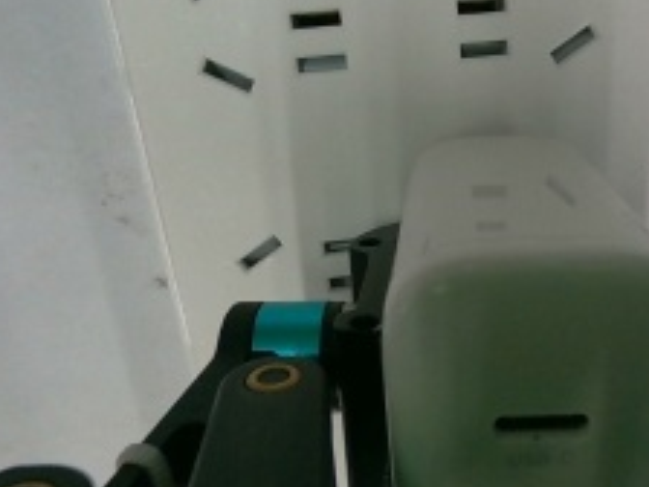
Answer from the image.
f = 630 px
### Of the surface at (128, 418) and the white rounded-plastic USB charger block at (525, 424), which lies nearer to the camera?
the white rounded-plastic USB charger block at (525, 424)

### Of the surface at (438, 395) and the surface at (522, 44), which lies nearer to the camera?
the surface at (438, 395)

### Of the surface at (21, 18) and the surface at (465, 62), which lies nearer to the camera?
the surface at (465, 62)

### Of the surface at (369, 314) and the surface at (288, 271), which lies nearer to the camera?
the surface at (369, 314)

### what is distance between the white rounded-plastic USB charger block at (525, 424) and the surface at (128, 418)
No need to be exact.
110 mm

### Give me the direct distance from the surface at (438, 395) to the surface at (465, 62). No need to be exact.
56 mm

